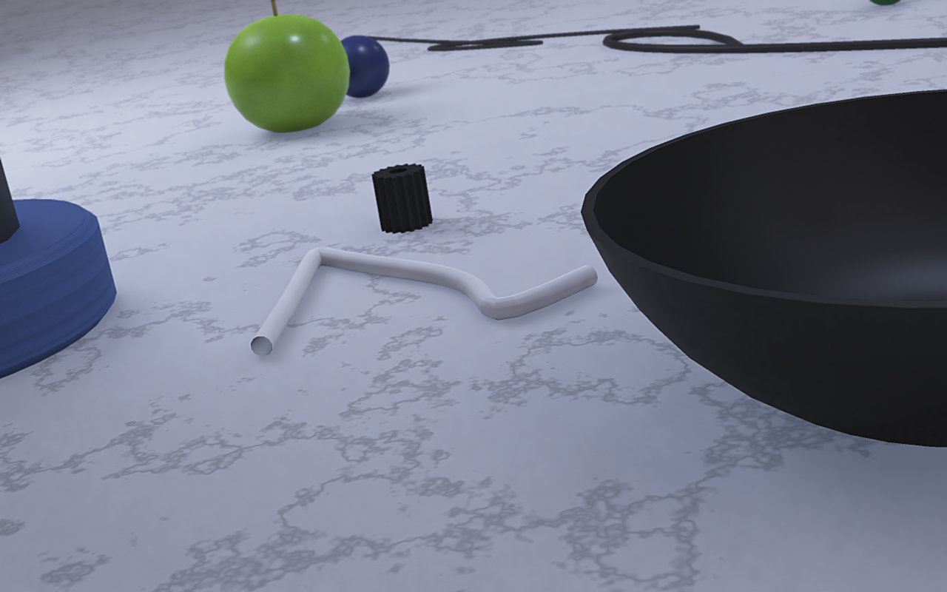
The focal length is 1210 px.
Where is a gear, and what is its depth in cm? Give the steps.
Location: (402, 198)
Edges: (396, 165), (407, 231)
Apparent size = √((407 − 396)² + (231 − 165)²) = 67 px
Actual size ≈ 2.8 cm
Depth = focal length × actual size ÷ apparent size = 1210 × 2.8 ÷ 67 = 50.6 cm
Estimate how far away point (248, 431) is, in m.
0.33
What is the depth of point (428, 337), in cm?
37.2
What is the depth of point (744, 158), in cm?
35.4
